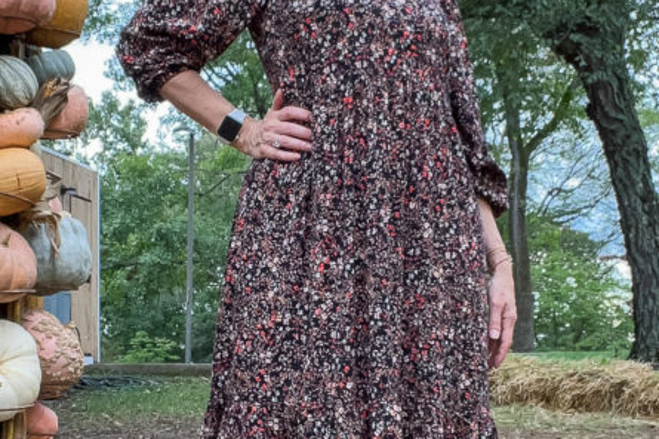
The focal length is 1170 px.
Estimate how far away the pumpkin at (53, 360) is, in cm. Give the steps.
Opposite edges: (34, 309), (56, 399)
Actual size ≈ 33.4 cm
Apparent size = sqrt((56 - 34)^2 + (399 - 309)^2) = 93 px
Distance from the camera = focal length * actual size / apparent size = 1170 * 33.4 / 93 = 420.2 cm
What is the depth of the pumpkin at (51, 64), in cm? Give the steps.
Opposite edges: (29, 66), (75, 66)
Actual size ≈ 16.4 cm
Apparent size = 75 - 29 = 46 px
Distance from the camera = focal length * actual size / apparent size = 1170 * 16.4 / 46 = 417.1 cm
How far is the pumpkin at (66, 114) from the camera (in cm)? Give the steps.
Opposite edges: (81, 88), (50, 140)
Actual size ≈ 22.5 cm
Apparent size = sqrt((81 - 50)^2 + (140 - 88)^2) = 61 px
Distance from the camera = focal length * actual size / apparent size = 1170 * 22.5 / 61 = 431.6 cm
